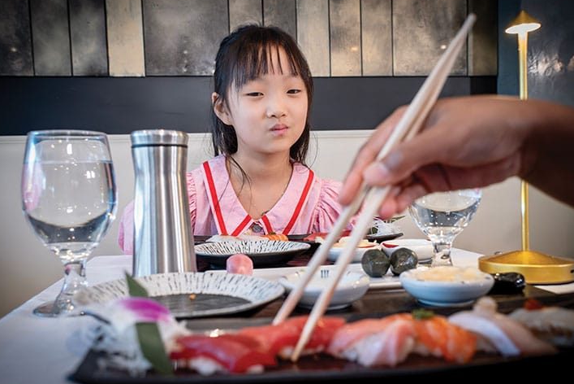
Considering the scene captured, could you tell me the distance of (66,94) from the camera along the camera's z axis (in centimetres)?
269

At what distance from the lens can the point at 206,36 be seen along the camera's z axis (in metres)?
2.76

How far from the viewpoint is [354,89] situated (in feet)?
9.71

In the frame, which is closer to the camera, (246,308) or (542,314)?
(542,314)

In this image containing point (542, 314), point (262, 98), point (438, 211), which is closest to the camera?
point (542, 314)

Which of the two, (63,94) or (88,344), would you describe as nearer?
(88,344)

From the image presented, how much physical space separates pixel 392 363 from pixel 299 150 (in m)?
1.89

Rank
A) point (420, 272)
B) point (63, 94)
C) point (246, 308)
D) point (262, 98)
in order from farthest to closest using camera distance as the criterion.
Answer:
point (63, 94), point (262, 98), point (420, 272), point (246, 308)

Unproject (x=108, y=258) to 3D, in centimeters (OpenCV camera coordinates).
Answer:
(-47, 17, 130)

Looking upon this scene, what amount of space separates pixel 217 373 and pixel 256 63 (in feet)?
5.06

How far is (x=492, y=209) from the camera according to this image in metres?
2.46

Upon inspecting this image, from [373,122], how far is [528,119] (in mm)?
2466

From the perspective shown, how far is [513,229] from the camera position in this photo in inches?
98.1

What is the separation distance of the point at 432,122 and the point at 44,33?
263cm

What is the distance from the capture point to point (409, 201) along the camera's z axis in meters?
0.66

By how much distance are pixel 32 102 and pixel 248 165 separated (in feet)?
4.60

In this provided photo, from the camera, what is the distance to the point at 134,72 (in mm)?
2724

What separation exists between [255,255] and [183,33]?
2096 millimetres

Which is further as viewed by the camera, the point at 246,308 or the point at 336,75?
the point at 336,75

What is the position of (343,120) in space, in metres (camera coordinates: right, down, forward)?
(0.34, -0.43, 3.00)

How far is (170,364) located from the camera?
0.38 meters

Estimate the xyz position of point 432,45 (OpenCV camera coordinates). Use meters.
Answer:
(0.86, -0.86, 2.98)

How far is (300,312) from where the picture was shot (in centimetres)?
64
